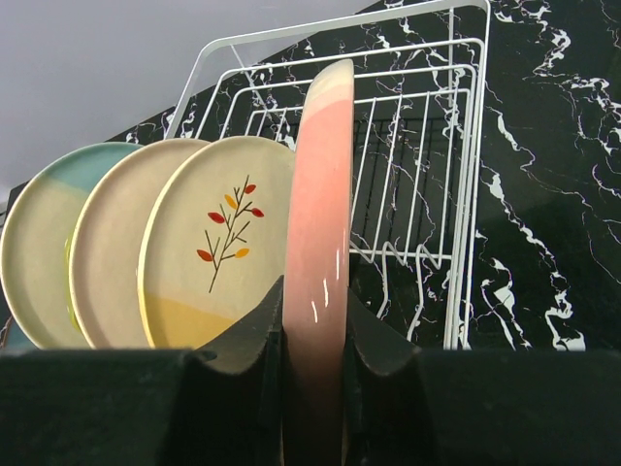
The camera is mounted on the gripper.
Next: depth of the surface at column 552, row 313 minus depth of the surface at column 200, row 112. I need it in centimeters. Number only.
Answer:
-26.8
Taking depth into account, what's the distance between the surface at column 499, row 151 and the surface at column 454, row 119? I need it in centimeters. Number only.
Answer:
6.3
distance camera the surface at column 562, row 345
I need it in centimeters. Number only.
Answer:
30.0
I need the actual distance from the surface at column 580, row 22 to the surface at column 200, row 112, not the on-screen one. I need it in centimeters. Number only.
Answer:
49.6
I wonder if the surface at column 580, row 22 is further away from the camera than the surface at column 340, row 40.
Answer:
no
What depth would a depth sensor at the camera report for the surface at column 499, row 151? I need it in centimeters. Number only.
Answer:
38.4
